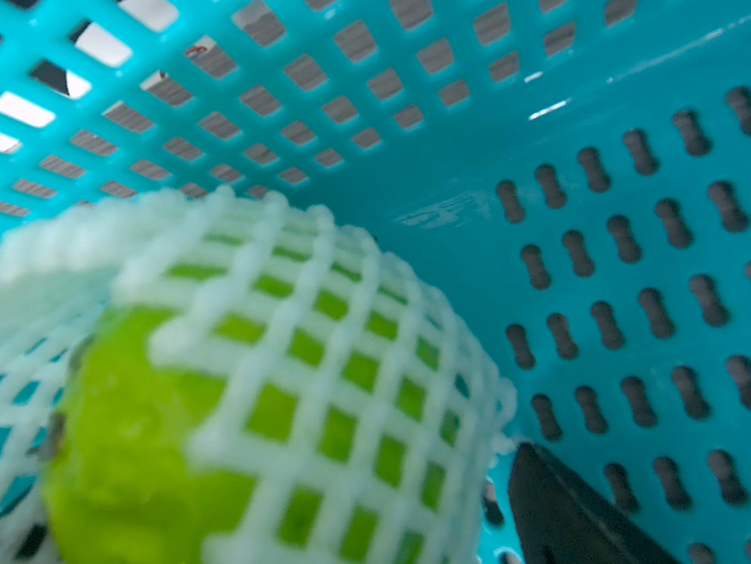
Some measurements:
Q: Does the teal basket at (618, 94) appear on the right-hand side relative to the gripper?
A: yes
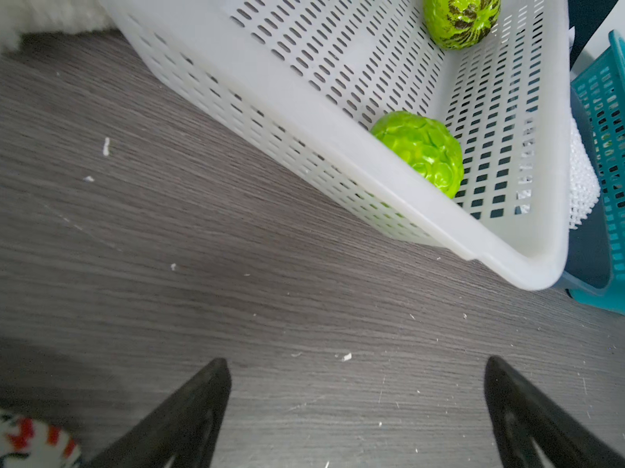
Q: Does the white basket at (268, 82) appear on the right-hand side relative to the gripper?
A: no
